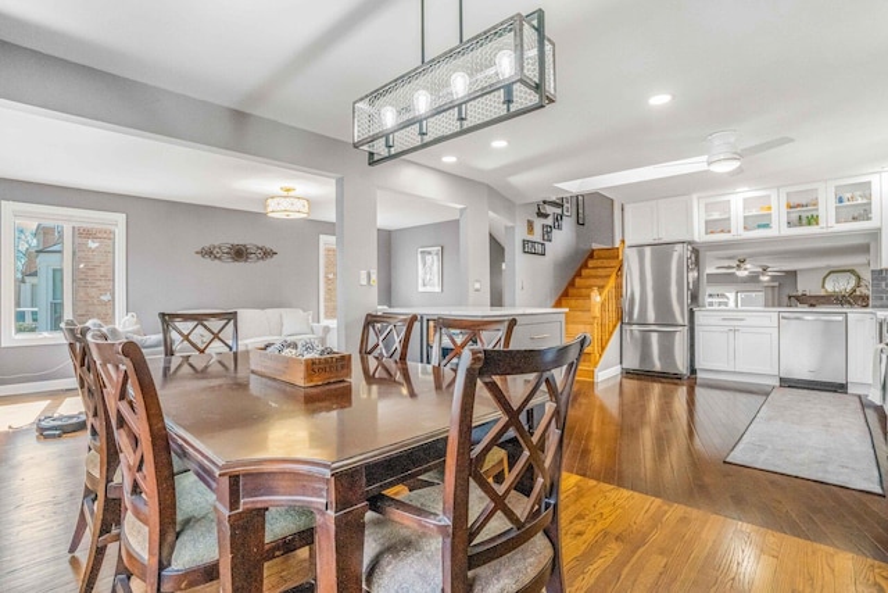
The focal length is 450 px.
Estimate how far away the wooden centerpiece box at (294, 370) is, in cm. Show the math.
Endpoints: (249, 365), (351, 371)
Physical size ≈ 37.9 cm
Size in the image = sqrt((351 - 249)^2 + (371 - 365)^2) = 102 px
Depth = focal length * physical size / size in the image = 450 * 37.9 / 102 = 167.2 cm
